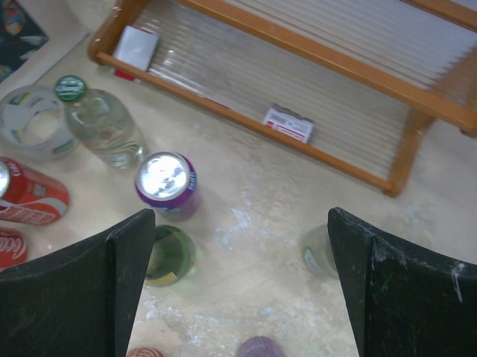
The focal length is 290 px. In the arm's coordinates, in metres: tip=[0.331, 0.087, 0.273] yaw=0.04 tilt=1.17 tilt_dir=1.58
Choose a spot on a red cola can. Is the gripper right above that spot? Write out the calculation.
Red cola can: at (33, 198)
Going straight down, the gripper lands at: (230, 246)
Error right in the image: about -0.220 m
Error up in the image: about 0.045 m
Image right, in the arm's axes = (cos(yaw), sin(yaw)) = (cos(0.04), sin(0.04)) = (0.999, 0.040)
Image up, in the arm's axes = (-sin(yaw), cos(yaw)) = (-0.040, 0.999)
Move = error right * image right + error up * image up = -0.220 * (0.999, 0.040) + 0.045 * (-0.040, 0.999) = (-0.222, 0.036) m
Goal = tip + move = (0.331, 0.087) + (-0.222, 0.036) = (0.109, 0.123) m
Length of the move = sqrt((-0.222)^2 + 0.036^2) = 0.225 m
Lined up (within 0.02 m)? 0.225 >= 0.02, so no
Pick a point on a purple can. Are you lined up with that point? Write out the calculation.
Purple can: at (166, 176)
Going straight down, the gripper lands at: (230, 246)
Error right in the image: about -0.069 m
Error up in the image: about 0.063 m
Image right, in the arm's axes = (cos(yaw), sin(yaw)) = (cos(0.04), sin(0.04)) = (0.999, 0.040)
Image up, in the arm's axes = (-sin(yaw), cos(yaw)) = (-0.040, 0.999)
Move = error right * image right + error up * image up = -0.069 * (0.999, 0.040) + 0.063 * (-0.040, 0.999) = (-0.071, 0.060) m
Goal = tip + move = (0.331, 0.087) + (-0.071, 0.060) = (0.260, 0.147) m
Length of the move = sqrt((-0.071)^2 + 0.060^2) = 0.093 m
Lined up (within 0.02 m)? 0.093 >= 0.02, so no
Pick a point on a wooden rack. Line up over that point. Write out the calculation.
Wooden rack: at (433, 102)
Going straight down, the gripper lands at: (230, 246)
Error right in the image: about 0.202 m
Error up in the image: about 0.133 m
Image right, in the arm's axes = (cos(yaw), sin(yaw)) = (cos(0.04), sin(0.04)) = (0.999, 0.040)
Image up, in the arm's axes = (-sin(yaw), cos(yaw)) = (-0.040, 0.999)
Move = error right * image right + error up * image up = 0.202 * (0.999, 0.040) + 0.133 * (-0.040, 0.999) = (0.196, 0.141) m
Goal = tip + move = (0.331, 0.087) + (0.196, 0.141) = (0.527, 0.228) m
Length of the move = sqrt(0.196^2 + 0.141^2) = 0.241 m
Lined up before moving (within 0.02 m)? 0.241 >= 0.02, so no
